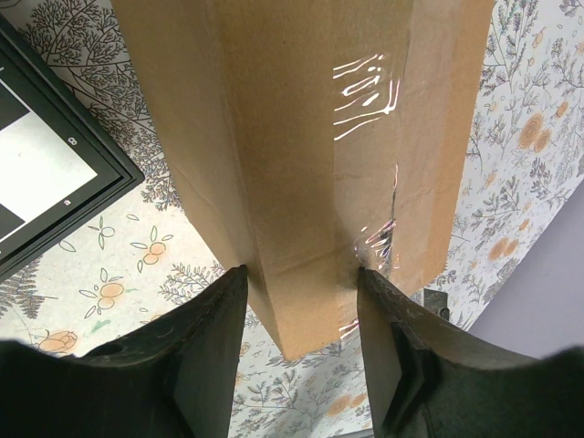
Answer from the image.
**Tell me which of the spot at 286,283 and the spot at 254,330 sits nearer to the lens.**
Between the spot at 286,283 and the spot at 254,330, the one closer to the camera is the spot at 286,283.

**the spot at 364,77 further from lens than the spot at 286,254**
Nope.

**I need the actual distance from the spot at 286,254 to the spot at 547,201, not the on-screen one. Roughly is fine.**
The Euclidean distance from the spot at 286,254 to the spot at 547,201 measures 56 cm.

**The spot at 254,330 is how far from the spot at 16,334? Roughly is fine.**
Taking depth into account, the spot at 16,334 and the spot at 254,330 are 17 cm apart.

